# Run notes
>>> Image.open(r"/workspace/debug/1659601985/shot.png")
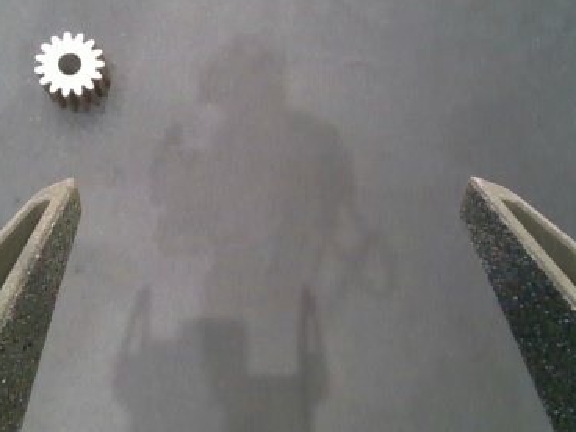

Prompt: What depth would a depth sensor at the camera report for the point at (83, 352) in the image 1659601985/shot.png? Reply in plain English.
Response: Looks like 29.9 cm.

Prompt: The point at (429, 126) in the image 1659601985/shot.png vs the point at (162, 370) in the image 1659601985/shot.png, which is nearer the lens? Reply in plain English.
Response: The closer one is the point at (162, 370) in the image 1659601985/shot.png.

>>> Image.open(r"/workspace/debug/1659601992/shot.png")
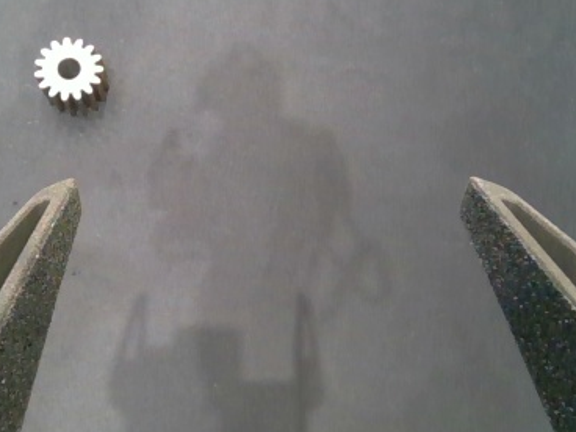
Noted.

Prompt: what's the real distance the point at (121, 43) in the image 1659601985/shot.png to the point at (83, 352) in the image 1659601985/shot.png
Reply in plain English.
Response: About 20.6 cm apart.

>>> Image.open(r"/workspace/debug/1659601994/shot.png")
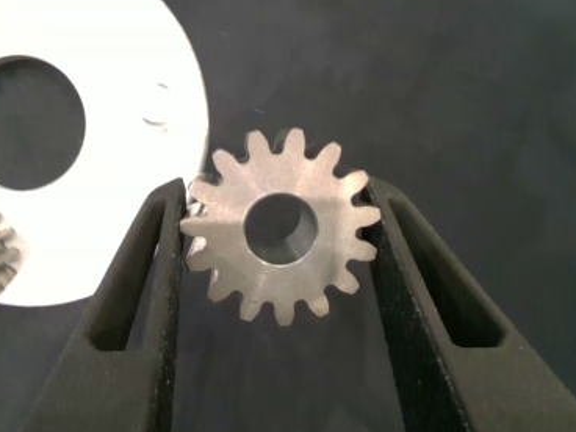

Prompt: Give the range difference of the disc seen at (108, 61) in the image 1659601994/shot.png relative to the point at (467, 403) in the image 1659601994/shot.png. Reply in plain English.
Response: 10.9 cm behind.

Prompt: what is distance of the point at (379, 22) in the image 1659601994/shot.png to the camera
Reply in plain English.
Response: 20.0 cm.

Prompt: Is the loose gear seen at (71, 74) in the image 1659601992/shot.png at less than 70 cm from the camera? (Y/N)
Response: Y

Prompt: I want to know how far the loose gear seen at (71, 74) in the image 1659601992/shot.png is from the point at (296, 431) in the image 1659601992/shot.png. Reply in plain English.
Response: 26.8 cm or so.

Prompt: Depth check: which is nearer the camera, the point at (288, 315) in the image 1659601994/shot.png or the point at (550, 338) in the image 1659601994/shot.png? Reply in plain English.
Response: The point at (288, 315) in the image 1659601994/shot.png sits closer.

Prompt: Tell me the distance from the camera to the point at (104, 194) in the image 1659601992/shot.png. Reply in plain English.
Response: The depth is 31.9 cm.

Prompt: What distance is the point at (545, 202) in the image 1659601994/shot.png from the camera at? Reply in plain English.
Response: About 21.6 cm from the camera.

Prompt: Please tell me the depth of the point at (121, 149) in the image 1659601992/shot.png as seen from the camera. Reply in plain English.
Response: It's 32.6 cm away.

